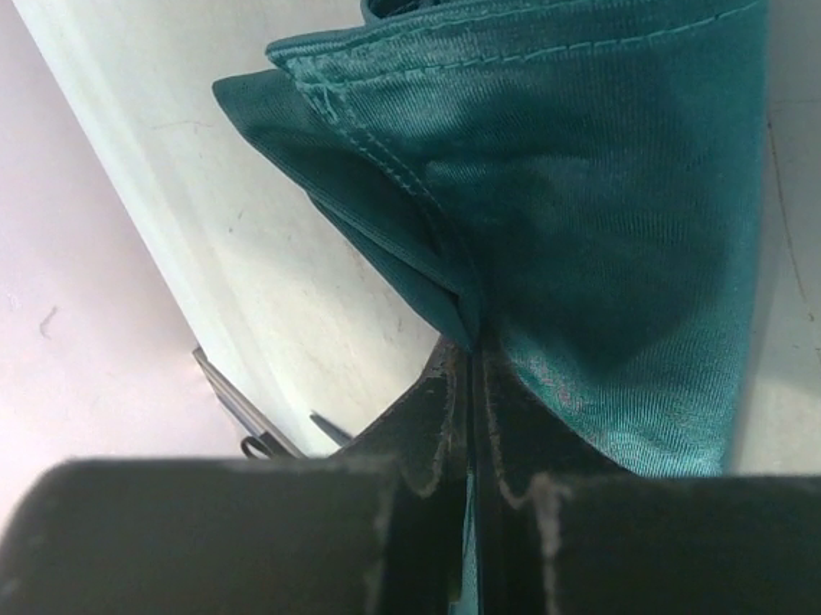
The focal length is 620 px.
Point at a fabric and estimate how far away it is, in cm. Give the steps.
Position in the image: (512, 131)
Endpoints: (311, 196), (758, 203)
Span in the image = sqrt((758 - 311)^2 + (203 - 196)^2) = 447 px
Actual span: about 7.8 cm
Depth = focal length * actual span / span in the image = 620 * 7.8 / 447 = 10.8 cm
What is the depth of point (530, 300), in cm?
12.4
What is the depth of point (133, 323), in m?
0.732
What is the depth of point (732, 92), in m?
0.087
